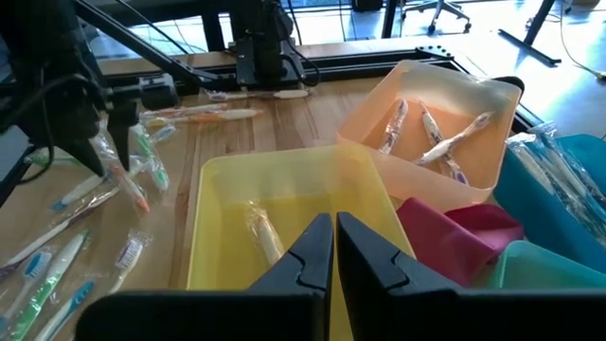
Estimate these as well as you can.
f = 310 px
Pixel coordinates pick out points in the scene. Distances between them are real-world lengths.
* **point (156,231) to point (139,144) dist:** 14.8 cm.
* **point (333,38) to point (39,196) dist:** 285.8 cm.
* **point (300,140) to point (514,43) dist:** 328.6 cm.
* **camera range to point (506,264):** 26.1 cm.
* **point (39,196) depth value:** 38.2 cm.
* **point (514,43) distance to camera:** 285.2 cm.
